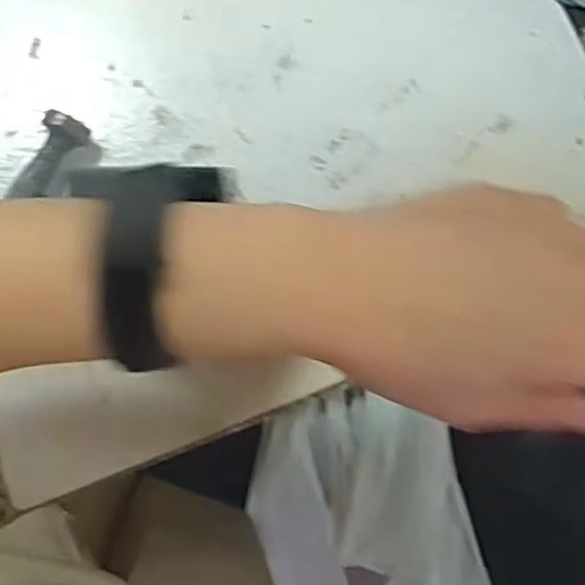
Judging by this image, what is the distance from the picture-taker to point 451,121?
0.414m

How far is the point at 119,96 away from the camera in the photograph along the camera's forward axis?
395mm

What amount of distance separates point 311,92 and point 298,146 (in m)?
0.035

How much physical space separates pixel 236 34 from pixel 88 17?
0.090m

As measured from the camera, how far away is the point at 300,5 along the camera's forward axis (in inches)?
16.29

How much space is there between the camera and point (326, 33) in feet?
1.360

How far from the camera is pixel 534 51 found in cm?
42.1

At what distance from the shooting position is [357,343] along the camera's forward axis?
0.758 ft

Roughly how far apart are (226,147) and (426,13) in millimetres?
148

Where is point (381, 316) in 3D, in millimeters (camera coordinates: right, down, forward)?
(27, 6, 229)

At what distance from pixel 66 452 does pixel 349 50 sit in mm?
279

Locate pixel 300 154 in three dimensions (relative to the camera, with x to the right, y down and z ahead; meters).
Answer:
(0.003, -0.082, 0.402)

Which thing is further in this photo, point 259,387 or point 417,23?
point 417,23

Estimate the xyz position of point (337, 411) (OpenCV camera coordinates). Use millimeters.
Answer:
(22, 62, 400)

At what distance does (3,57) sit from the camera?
15.20 inches

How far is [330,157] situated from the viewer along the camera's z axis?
0.403 m

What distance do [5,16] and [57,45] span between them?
37mm

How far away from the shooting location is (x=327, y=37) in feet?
1.359

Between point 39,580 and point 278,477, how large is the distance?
204mm
